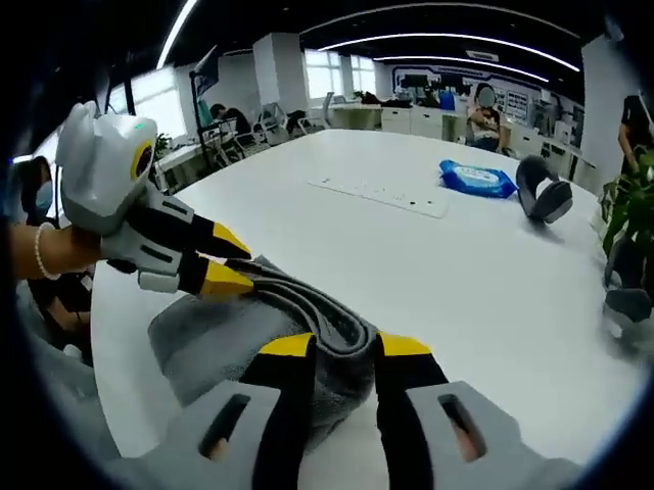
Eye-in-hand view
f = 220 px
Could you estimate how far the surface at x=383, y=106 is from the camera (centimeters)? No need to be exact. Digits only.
238
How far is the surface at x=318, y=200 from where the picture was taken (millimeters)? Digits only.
397
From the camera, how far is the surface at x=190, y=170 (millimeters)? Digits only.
2181
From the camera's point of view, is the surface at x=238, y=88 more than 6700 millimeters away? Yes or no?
No
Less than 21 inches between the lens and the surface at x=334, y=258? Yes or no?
Yes
